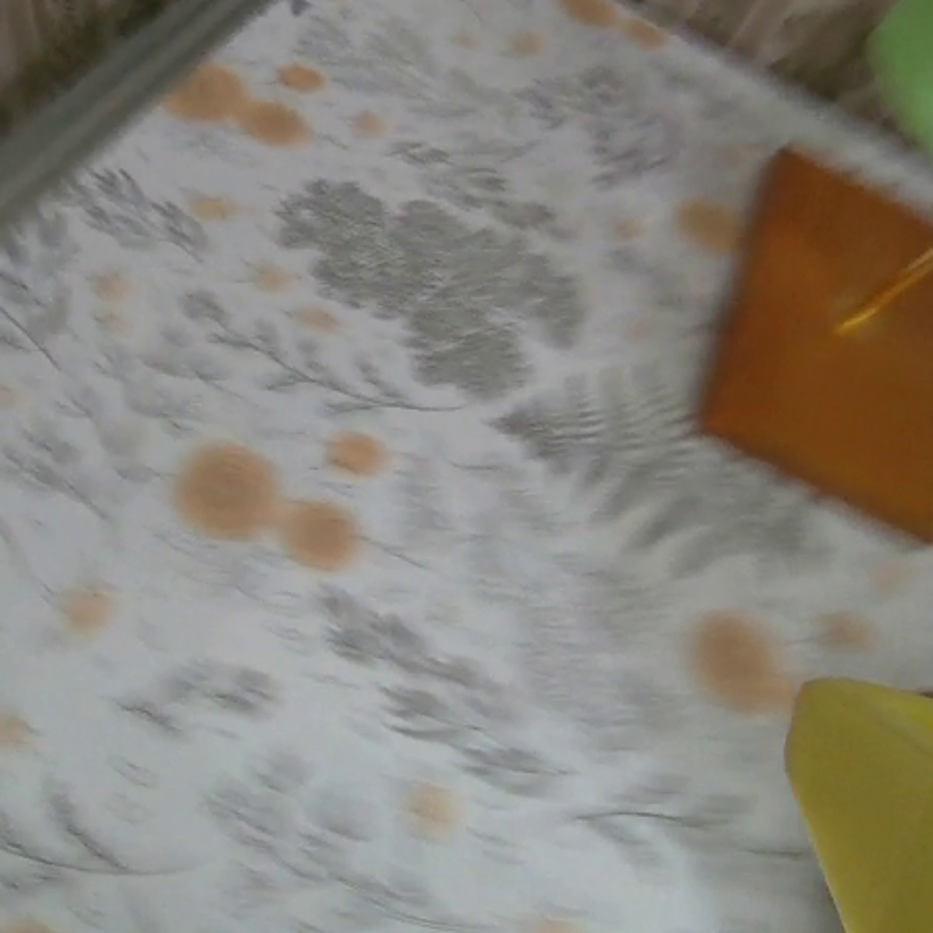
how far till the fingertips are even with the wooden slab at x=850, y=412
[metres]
0.275 m
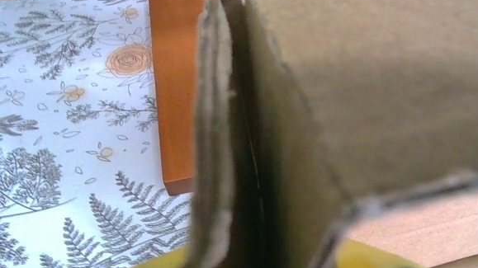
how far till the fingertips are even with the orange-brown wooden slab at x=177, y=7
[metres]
0.235 m
